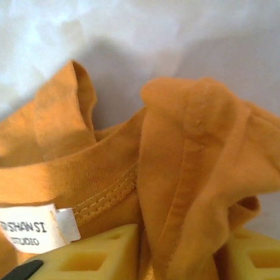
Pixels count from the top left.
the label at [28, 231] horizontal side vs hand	left
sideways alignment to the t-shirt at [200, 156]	0.7 cm to the right
